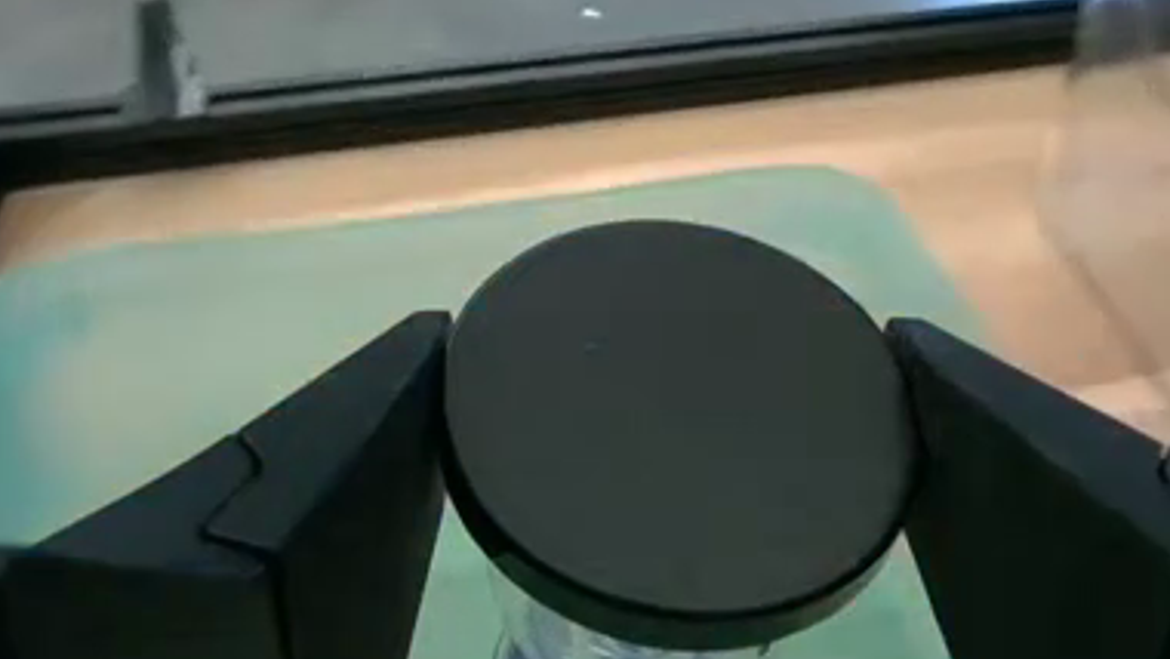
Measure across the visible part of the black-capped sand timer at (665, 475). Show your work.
True span ≈ 4.2 cm
Endpoints: (447, 475), (909, 475)
Apparent span = 909 - 447 = 462 px
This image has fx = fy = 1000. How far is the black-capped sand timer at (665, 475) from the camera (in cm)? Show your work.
Depth = focal length × true span / apparent span = 1000 × 4.2 / 462 = 9.1 cm
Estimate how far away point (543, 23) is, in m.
2.112
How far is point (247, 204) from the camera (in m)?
0.313
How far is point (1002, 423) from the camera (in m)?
0.079
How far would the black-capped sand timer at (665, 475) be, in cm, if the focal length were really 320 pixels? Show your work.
Depth = focal length × true span / apparent span = 320 × 4.2 / 462 = 2.9 cm
